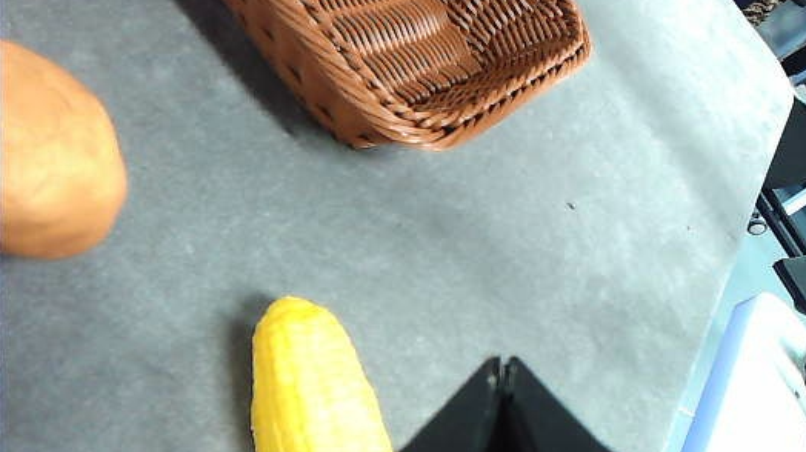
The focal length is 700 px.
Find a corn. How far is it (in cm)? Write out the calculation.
Location: (317, 426)
Edge pixels: (252, 418), (369, 387)
Size in pixels = √((369 − 252)² + (418 − 387)²) = 121 px
True size ≈ 3.9 cm
Distance = focal length × true size / size in pixels = 700 × 3.9 / 121 = 22.6 cm
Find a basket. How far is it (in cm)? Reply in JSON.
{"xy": [409, 31], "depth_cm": 38.4}
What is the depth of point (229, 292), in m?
0.262
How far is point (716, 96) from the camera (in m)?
0.633
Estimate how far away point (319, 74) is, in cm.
28.9
